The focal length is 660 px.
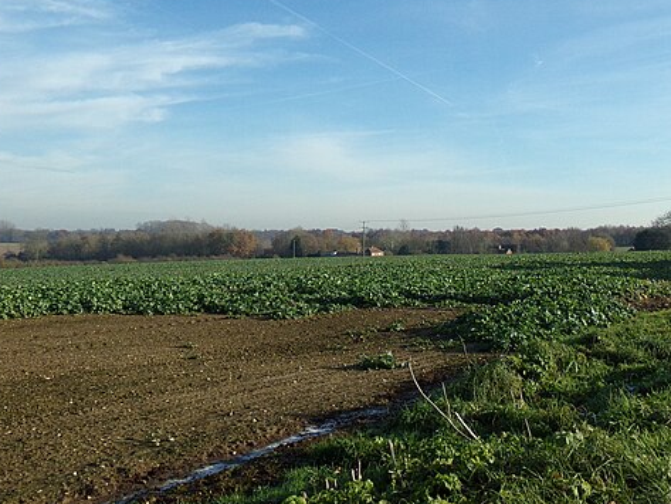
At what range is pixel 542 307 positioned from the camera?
629 inches

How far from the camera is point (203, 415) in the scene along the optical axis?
8.43m

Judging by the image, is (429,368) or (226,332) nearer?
(429,368)

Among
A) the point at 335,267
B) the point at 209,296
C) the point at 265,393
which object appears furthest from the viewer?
the point at 335,267

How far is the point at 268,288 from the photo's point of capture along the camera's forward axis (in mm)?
26410

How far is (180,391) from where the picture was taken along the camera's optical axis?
9.98 meters

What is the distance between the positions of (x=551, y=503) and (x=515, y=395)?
3.66 metres

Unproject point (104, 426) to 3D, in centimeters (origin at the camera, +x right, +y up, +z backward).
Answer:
(-270, -206, -809)

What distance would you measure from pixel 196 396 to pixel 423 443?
4.99m

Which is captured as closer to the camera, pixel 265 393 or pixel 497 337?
pixel 265 393

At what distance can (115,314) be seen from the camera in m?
22.3

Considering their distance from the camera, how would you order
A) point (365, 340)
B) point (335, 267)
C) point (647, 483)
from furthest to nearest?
point (335, 267)
point (365, 340)
point (647, 483)

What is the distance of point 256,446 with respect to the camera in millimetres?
7082

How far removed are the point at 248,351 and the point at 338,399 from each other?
502 centimetres

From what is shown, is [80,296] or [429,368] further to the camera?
[80,296]

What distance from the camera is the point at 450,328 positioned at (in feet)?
49.6

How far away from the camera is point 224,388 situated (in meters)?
10.1

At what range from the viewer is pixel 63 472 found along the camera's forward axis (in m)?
6.49

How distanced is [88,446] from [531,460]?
190 inches

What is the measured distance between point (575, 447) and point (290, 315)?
1520 cm

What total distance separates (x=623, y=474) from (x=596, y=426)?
5.25 feet

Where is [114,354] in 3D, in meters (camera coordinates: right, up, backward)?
(-4.41, -2.06, -13.74)

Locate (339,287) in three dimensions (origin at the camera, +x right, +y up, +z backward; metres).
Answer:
(0.20, -1.38, -25.67)
